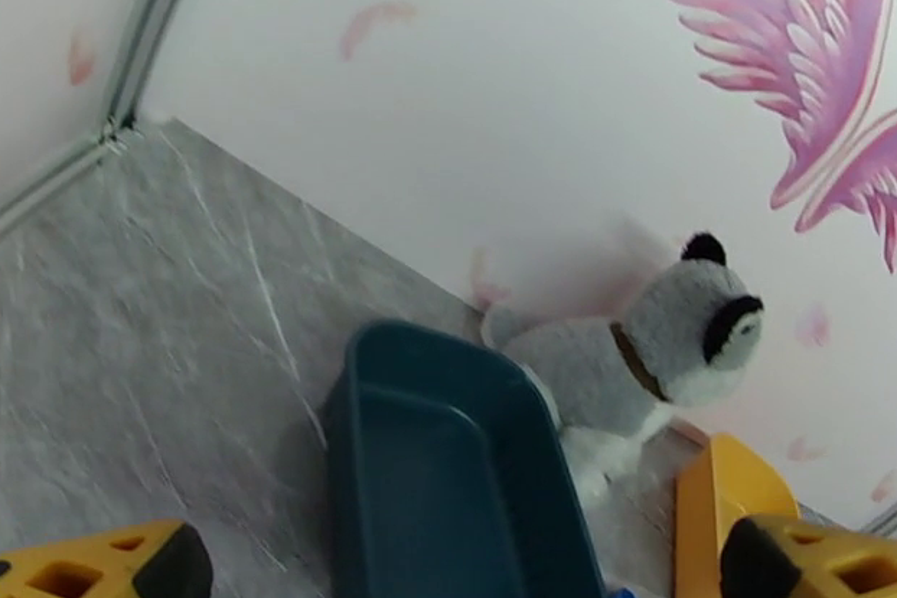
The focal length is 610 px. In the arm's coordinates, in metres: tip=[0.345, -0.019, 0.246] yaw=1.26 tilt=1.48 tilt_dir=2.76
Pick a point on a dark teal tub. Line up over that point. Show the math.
Dark teal tub: pixel (467, 578)
Going straight down, the gripper lands: below the picture
Gap right in the picture ≈ 0.158 m
Gap up in the picture ≈ 0.134 m
Picture right, in the arm's axes = (cos(yaw), sin(yaw)) = (cos(1.26), sin(1.26)) = (0.306, 0.952)
Picture up, in the arm's axes = (-sin(yaw), cos(yaw)) = (-0.952, 0.306)
Move = gap right × picture right + gap up × picture up = 0.158 × (0.306, 0.952) + 0.134 × (-0.952, 0.306) = (-0.079, 0.191) m
Goal = tip + move = (0.345, -0.019) + (-0.079, 0.191) = (0.266, 0.172) m
Length of the move = √((-0.079)² + 0.191²) = 0.207 m
Lined up to begin with (within 0.02 m)? 0.207 ≥ 0.02, so no
